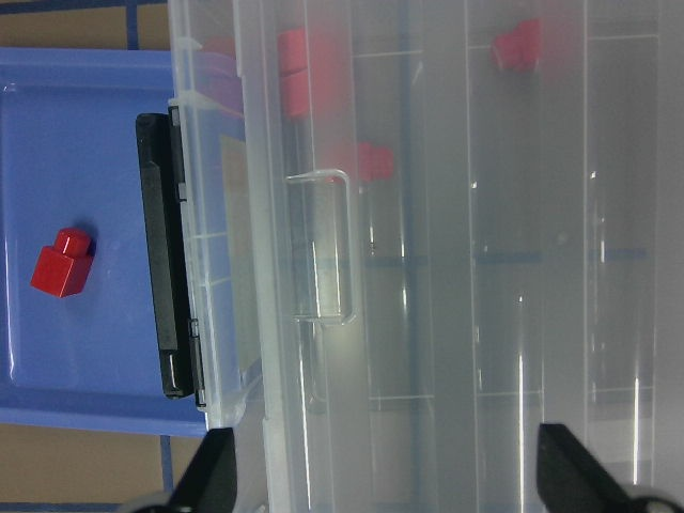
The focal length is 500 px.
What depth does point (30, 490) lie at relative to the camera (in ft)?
1.585

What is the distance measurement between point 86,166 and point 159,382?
20.8cm

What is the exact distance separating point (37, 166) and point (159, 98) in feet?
0.425

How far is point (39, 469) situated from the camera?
0.480 meters

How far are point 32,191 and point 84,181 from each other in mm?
51

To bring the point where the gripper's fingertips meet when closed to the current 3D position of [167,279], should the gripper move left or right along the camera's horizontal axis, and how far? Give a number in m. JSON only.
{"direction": "left", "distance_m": 0.120}

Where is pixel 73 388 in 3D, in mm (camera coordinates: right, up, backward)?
(-257, -123, -469)

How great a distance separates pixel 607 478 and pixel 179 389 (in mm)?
255

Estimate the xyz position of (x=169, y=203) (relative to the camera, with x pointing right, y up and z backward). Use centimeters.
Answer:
(-10.5, 3.3, -29.6)

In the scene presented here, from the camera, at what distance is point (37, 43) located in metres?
0.437

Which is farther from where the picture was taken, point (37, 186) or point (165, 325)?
point (37, 186)

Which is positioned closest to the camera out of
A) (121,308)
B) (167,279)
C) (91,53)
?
(167,279)

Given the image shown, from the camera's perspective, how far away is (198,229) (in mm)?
279

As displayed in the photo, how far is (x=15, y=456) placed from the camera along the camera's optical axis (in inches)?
18.89

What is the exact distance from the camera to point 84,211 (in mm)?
451

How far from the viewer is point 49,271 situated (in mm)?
429

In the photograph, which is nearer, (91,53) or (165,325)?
(165,325)

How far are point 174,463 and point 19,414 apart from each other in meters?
0.145

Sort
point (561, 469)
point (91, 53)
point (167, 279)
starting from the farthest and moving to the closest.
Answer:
point (91, 53) → point (167, 279) → point (561, 469)

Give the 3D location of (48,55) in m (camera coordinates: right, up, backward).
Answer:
(-0.250, 0.172, -0.417)

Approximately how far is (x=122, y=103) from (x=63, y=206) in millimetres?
109

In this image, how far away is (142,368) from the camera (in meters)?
0.462

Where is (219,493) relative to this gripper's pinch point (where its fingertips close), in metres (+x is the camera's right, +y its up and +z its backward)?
(-0.045, -0.003, 0.032)

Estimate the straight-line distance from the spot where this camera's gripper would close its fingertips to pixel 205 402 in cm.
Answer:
16.1

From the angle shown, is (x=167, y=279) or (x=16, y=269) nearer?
(x=167, y=279)

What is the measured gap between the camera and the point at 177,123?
10.87 inches

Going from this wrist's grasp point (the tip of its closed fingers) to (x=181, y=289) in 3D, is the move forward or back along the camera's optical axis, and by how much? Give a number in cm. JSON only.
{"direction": "forward", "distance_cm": 14.2}
